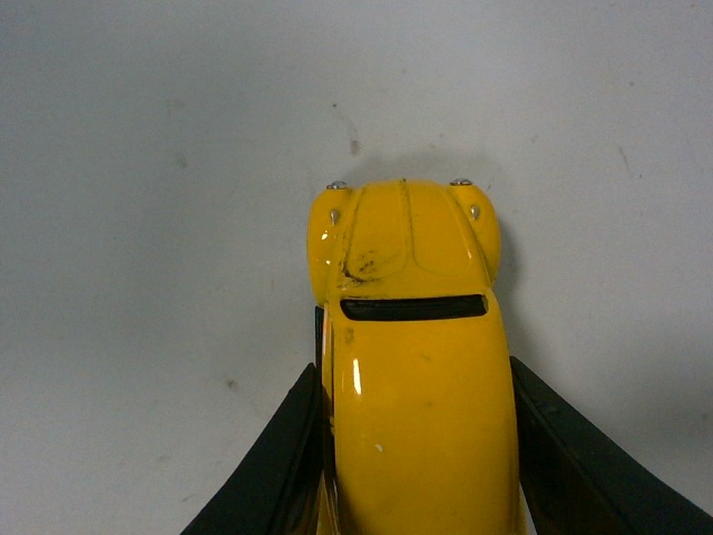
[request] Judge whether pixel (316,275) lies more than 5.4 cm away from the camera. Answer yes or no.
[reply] yes
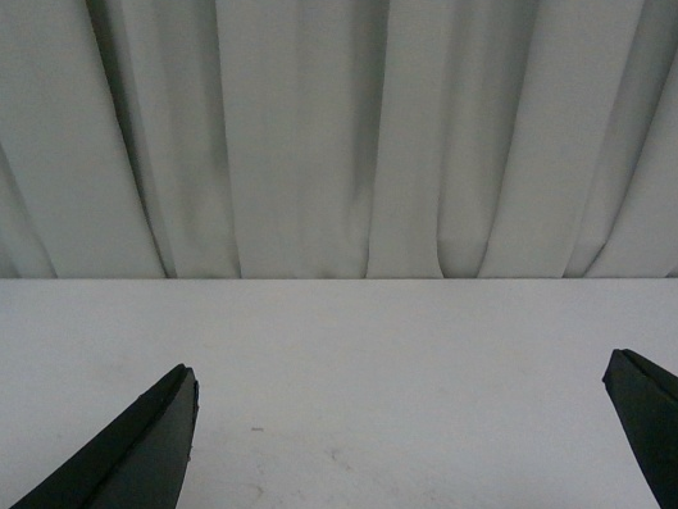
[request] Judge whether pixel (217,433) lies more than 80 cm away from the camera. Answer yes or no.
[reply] no
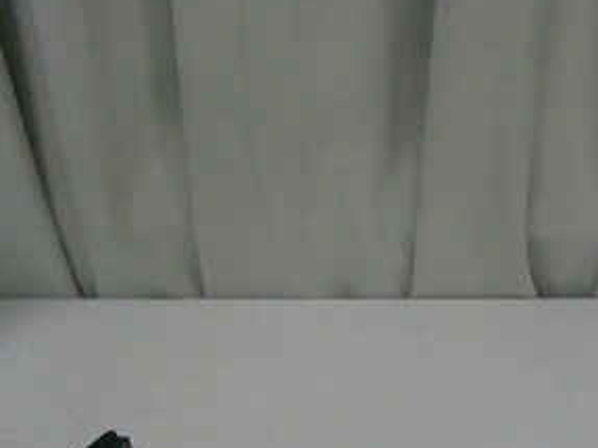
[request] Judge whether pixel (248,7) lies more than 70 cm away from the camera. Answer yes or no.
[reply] no
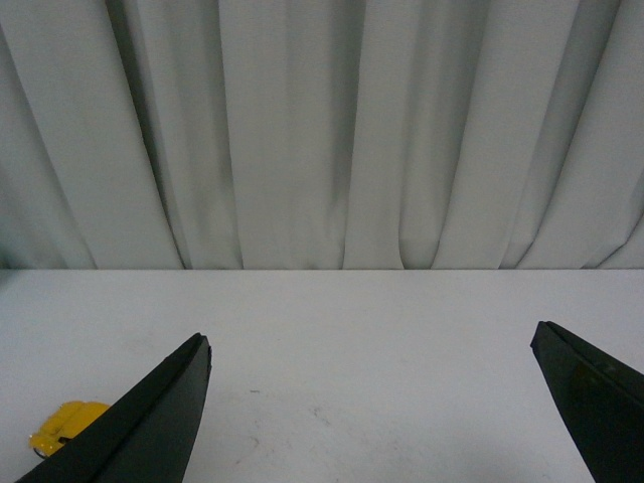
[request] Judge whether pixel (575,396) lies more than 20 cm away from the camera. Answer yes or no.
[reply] no
